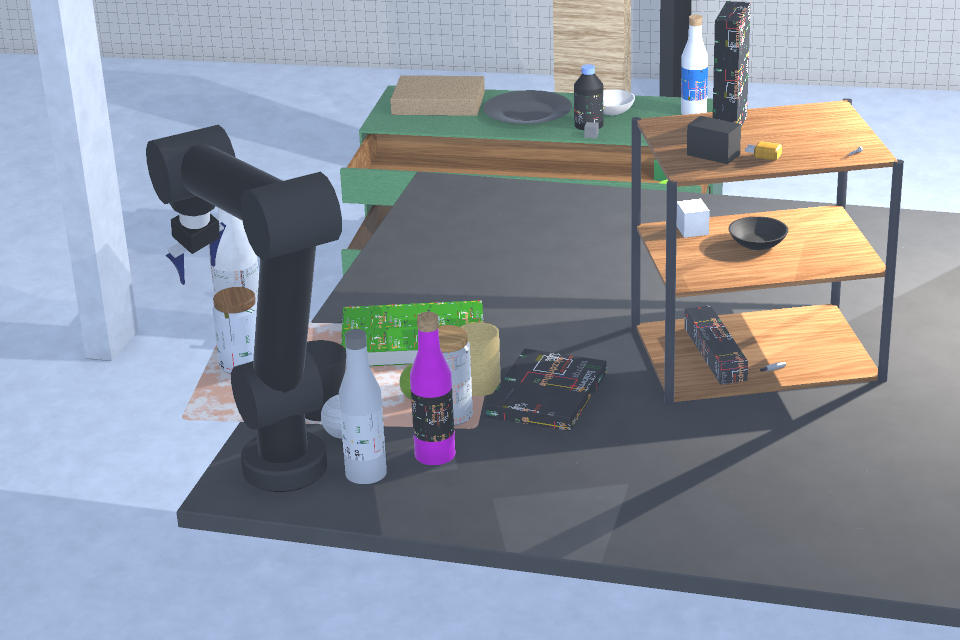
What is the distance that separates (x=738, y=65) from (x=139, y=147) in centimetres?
301.5

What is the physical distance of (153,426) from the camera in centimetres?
413.9

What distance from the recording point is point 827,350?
3.023 metres

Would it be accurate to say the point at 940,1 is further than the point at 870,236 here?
Yes

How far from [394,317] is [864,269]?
770mm

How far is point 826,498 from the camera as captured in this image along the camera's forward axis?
8.771 feet

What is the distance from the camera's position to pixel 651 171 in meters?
4.323

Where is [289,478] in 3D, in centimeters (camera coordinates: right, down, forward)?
(-27.3, 22.7, 272.5)

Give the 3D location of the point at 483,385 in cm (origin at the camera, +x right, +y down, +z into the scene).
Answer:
(0.5, 10.1, 294.6)

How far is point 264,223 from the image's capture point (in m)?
2.430

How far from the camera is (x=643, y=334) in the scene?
3.091 m

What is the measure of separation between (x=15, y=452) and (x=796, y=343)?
1828 mm

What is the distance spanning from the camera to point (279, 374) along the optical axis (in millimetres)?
2650

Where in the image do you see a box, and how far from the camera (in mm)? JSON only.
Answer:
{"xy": [716, 345], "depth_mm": 2977}

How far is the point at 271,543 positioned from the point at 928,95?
2.794 metres

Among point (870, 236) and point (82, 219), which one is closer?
point (870, 236)

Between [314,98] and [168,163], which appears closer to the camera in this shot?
[168,163]

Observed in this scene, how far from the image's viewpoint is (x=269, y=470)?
272.5 centimetres
